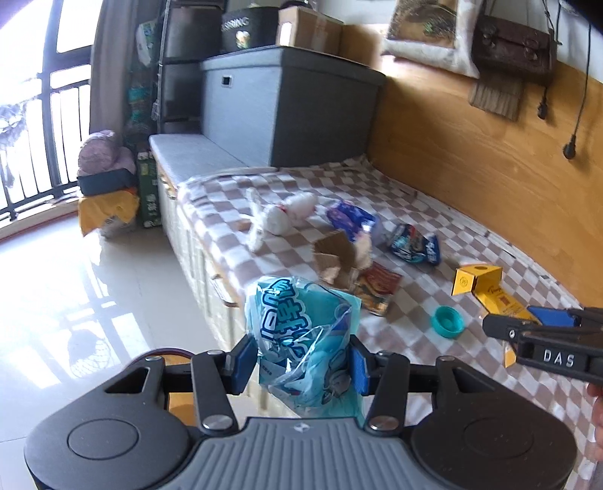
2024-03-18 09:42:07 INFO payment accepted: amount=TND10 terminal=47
Distance to the spot at x=170, y=354 exceeds distance to the light-blue snack bag at x=302, y=331 by how much in cm? Format: JSON
Answer:
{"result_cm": 45.4}
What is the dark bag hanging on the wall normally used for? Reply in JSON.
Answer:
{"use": "carrying personal belongings"}
Along the viewing direction, how far away is the spot at x=381, y=277 in cm? Format: JSON
Answer:
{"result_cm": 40.2}
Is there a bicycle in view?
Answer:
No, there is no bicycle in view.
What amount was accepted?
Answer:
The amount accepted was TND10.
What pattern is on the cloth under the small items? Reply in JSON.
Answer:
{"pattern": "checkered"}
